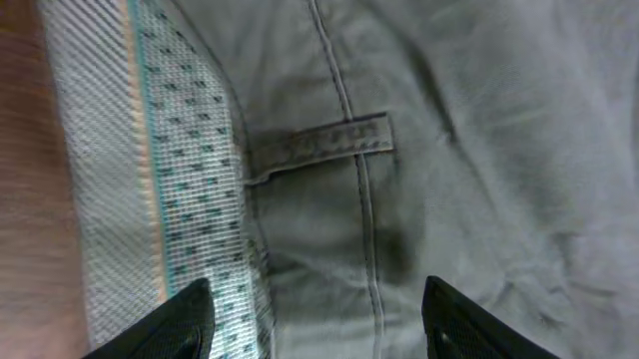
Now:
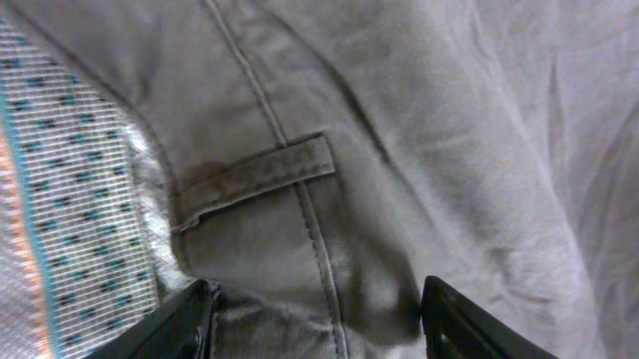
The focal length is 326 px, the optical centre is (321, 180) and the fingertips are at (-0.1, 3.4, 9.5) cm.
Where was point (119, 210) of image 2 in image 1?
[221, 165]
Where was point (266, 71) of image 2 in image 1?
[344, 50]
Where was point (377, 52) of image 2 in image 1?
[461, 28]
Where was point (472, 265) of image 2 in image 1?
[534, 252]
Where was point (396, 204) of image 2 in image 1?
[458, 185]
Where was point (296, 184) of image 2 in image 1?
[356, 156]
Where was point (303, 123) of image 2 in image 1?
[370, 101]
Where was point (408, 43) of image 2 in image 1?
[493, 18]
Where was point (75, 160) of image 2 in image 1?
[189, 119]
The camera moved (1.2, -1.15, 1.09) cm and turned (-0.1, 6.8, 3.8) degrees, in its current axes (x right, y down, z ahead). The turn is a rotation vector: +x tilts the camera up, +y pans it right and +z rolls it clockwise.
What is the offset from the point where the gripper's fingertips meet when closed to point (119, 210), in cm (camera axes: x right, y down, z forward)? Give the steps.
Match in image 1: (221, 165)
Lens distortion: small
Corrected for the turn = (221, 165) rotated by (0.1, -6.8, -3.8) degrees = (176, 172)
Disparity in x = 176 - 119 = 57 px
Pixels from centre = 176 - 321 = -145 px
Depth = (focal length * move right - pixels from centre * move ahead) / disparity = (326 * 1.2 - (-145) * 1.09) / 57 = (391.2 - (-158.05)) / 57 = 549.25 / 57 = 9.6 cm
Right of the camera = (x - centre x) * depth / focal length = (119 - 321) * 9.6 / 326 = -5.9 cm
Down from the camera = (y - centre y) * depth / focal length = (210 - 180) * 9.6 / 326 = 0.9 cm
Offset = (right, down, depth) - fingertips = (-5.9, 0.9, 9.6) - (-0.1, 3.4, 9.5) = (-5.8, -2.5, 0.1) cm
Is that point where the fingertips would close? no
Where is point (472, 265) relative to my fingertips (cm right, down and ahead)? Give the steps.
Match in image 1: (534, 252)
Lens distortion: small
Corrected for the turn = (534, 252) rotated by (0.1, -6.8, -3.8) degrees = (486, 235)
Disparity in y = 235 - 265 = -30 px
Pixels from centre = 235 - 180 = 55 px
Depth = (focal length * move down - pixels from centre * move ahead) / disparity = (326 * (-1.15) - 55 * 1.09) / (-30) = (-374.9 - 59.95) / (-30) = -434.85 / (-30) = 14.5 cm
Right of the camera = (x - centre x) * depth / focal length = (472 - 321) * 14.5 / 326 = 6.7 cm
Down from the camera = (y - centre y) * depth / focal length = (265 - 180) * 14.5 / 326 = 3.8 cm
Offset = (right, down, depth) - fingertips = (6.7, 3.8, 14.5) - (-0.1, 3.4, 9.5) = (6.8, 0.4, 5.0) cm
Is that point where the fingertips would close? no
